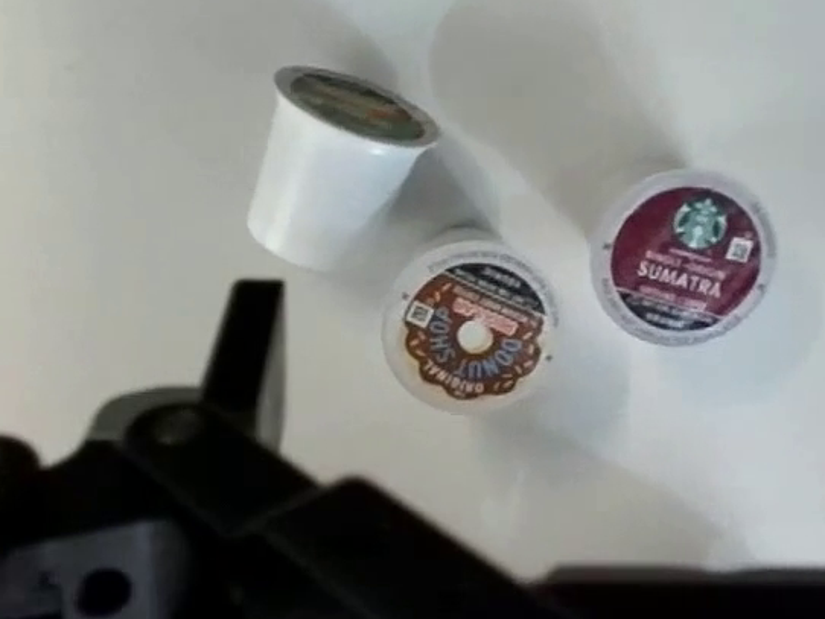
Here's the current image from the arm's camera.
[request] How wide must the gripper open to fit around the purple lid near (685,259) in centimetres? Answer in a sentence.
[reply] The width of the purple lid near (685,259) is 5.1 centimetres.
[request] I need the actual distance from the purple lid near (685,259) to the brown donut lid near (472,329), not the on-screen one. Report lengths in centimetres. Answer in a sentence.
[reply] The distance from the purple lid near (685,259) to the brown donut lid near (472,329) is 6.2 centimetres.
